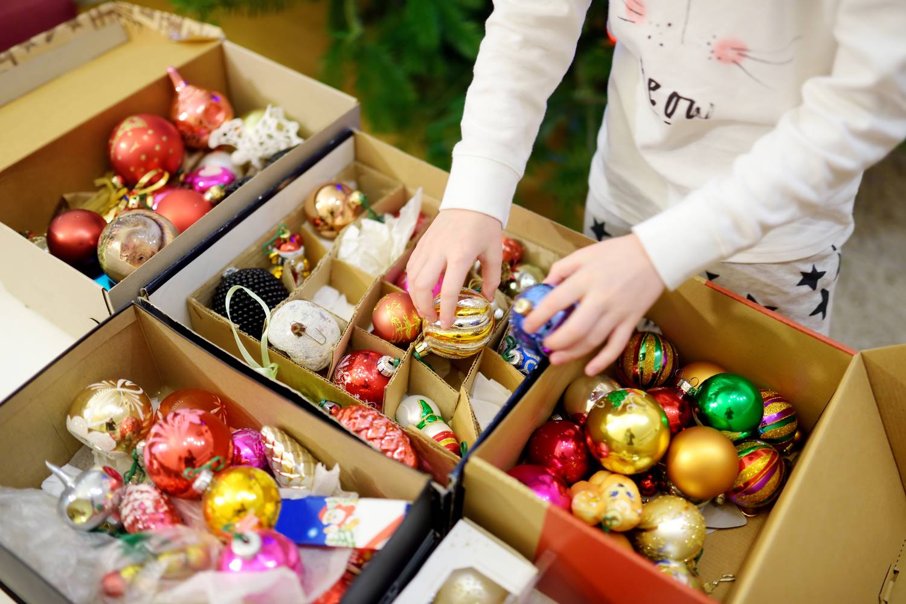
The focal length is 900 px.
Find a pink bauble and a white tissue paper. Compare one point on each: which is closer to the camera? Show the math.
Pink bauble: pixel (260, 553), depth ≈ 61.0 cm
White tissue paper: pixel (380, 239), depth ≈ 89.5 cm
Depths: 61.0 < 89.5
Closer: pink bauble
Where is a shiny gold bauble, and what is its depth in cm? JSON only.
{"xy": [627, 431], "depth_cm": 69.9}
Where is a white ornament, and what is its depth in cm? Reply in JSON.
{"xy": [257, 137], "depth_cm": 96.8}
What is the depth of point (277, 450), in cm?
69.8
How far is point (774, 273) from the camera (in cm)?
80.2
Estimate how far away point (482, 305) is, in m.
0.762
